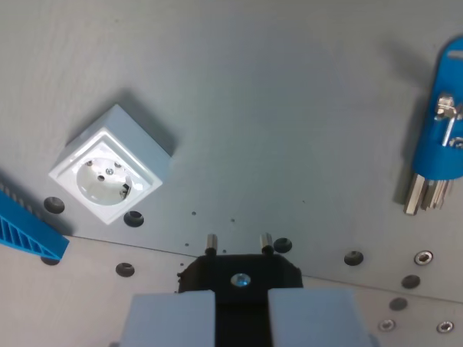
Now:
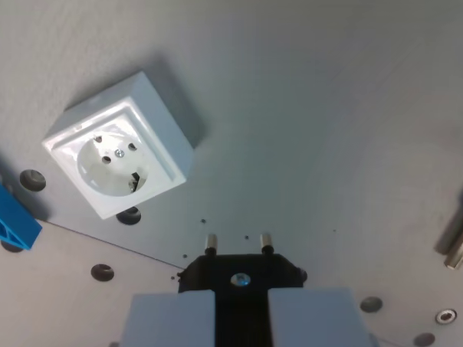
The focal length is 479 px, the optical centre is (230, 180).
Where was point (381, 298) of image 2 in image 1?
[361, 252]
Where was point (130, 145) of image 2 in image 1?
[115, 163]
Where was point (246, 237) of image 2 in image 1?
[232, 220]
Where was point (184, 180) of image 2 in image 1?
[161, 183]
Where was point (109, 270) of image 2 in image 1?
[130, 267]
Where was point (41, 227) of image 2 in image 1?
[68, 241]
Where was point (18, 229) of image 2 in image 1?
[50, 245]
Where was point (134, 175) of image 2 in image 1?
[124, 185]
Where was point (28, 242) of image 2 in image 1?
[59, 254]
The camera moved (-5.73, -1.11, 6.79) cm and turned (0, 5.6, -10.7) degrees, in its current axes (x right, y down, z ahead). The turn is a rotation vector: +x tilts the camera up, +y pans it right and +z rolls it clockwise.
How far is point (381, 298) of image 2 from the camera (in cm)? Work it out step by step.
Same point in image 1: (361, 252)
Lens distortion: small
Corrected for the turn = (361, 252) rotated by (0, -5.6, 10.7) degrees = (297, 269)
Parallax in x = 297 - 381 = -84 px
Pixels from centre = 297 - 230 = 67 px
Depth = (focal length * move right - pixels from centre * move ahead) / parallax = (479 * (-5.73) - 67 * 6.79) / (-84) = (-2744.67 - 454.93) / (-84) = -3199.6 / (-84) = 38.1 cm
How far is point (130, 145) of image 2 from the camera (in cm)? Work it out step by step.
Same point in image 1: (115, 163)
Lens distortion: small
Corrected for the turn = (115, 163) rotated by (0, -5.6, 10.7) degrees = (70, 136)
Parallax in x = 70 - 130 = -60 px
Pixels from centre = 70 - 230 = -160 px
Depth = (focal length * move right - pixels from centre * move ahead) / parallax = (479 * (-5.73) - (-160) * 6.79) / (-60) = (-2744.67 - (-1086.4)) / (-60) = -1658.27 / (-60) = 27.6 cm
